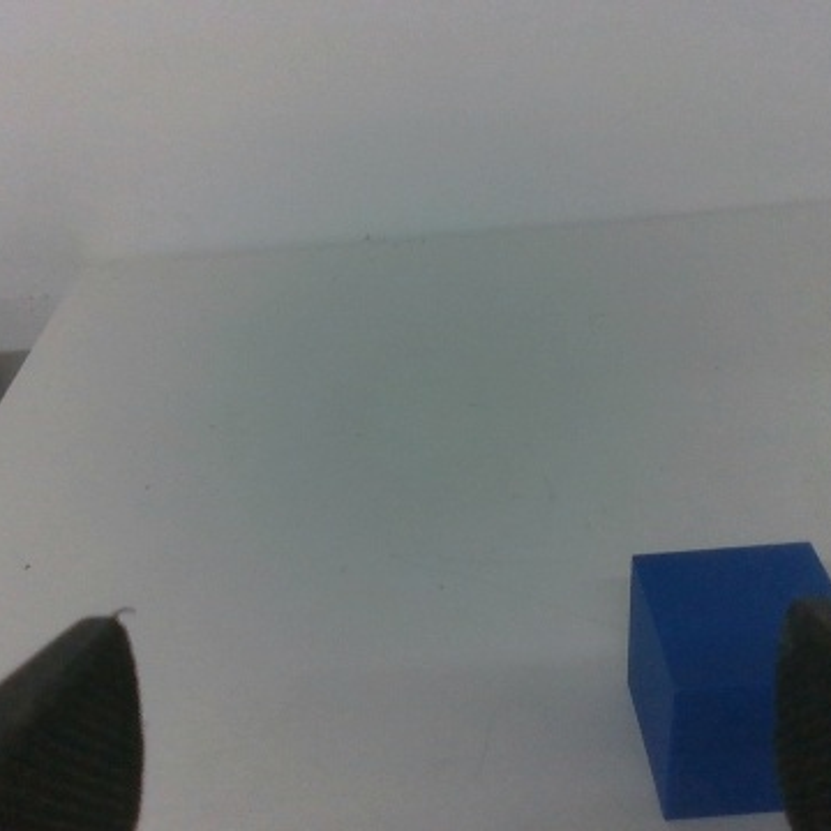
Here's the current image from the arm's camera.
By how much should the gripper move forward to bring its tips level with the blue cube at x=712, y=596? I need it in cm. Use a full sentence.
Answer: The fingertips would draw even with the blue cube at x=712, y=596 after a forward move of 14.0cm.
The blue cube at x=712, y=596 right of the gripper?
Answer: Yep.
